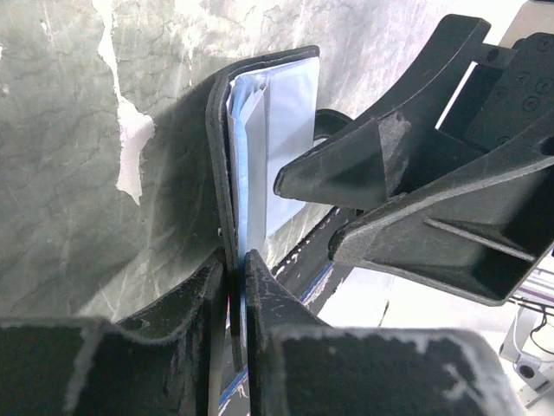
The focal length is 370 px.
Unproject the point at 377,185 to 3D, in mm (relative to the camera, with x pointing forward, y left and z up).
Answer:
(192, -50, 11)

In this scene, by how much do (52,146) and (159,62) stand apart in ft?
0.157

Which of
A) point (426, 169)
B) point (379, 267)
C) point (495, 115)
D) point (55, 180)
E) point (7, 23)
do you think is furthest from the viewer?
point (426, 169)

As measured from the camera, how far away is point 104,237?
130 millimetres

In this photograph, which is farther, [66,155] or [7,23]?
[66,155]

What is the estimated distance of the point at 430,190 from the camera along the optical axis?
133 millimetres

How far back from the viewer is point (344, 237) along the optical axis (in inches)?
5.05

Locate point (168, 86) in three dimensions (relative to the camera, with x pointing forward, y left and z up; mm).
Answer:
(136, 40, 45)

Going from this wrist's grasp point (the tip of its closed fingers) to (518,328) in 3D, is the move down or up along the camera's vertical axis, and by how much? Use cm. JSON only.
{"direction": "down", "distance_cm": 22.4}

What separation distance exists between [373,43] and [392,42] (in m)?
0.053

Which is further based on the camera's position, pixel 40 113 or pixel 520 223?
pixel 520 223

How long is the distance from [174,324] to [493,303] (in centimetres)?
13.6

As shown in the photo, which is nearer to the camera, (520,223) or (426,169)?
(520,223)

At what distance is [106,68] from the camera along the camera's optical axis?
0.368ft

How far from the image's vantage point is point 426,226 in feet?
0.459

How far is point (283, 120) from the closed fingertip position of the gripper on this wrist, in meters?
0.082

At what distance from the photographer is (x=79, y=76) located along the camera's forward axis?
0.105 metres

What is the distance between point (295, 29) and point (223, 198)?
0.123 m

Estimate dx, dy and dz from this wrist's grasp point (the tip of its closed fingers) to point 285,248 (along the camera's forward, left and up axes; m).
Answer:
(0.129, -0.022, -0.011)

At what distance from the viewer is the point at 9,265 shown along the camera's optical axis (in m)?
0.103

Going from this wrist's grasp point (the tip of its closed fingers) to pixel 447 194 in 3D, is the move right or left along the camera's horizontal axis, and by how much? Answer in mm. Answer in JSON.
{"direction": "right", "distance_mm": 75}

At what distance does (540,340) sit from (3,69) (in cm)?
98.7

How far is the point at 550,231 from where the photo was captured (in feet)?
0.477

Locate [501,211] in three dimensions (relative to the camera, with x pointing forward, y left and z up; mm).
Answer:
(151, -87, -2)

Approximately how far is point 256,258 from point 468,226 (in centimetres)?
8.3

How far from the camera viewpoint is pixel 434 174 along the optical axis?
0.632 ft

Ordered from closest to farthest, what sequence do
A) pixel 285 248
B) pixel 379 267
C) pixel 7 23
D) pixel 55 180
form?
pixel 7 23 < pixel 55 180 < pixel 379 267 < pixel 285 248
